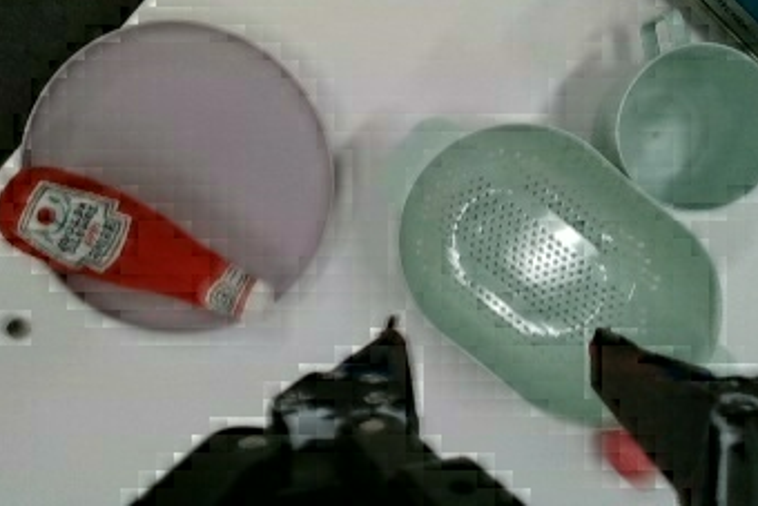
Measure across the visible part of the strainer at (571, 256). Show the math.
Physical size: about 17.1 cm
Edges: (482, 362), (632, 185)
Apparent size = sqrt((632 - 482)^2 + (362 - 185)^2) = 232 px
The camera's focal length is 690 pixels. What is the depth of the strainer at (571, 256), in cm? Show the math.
Distance = focal length * physical size / apparent size = 690 * 17.1 / 232 = 50.9 cm
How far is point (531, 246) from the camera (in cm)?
52.9
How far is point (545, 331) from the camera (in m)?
0.530
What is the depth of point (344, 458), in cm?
10.5
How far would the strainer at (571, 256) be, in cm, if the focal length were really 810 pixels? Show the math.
Distance = focal length * physical size / apparent size = 810 * 17.1 / 232 = 59.7 cm
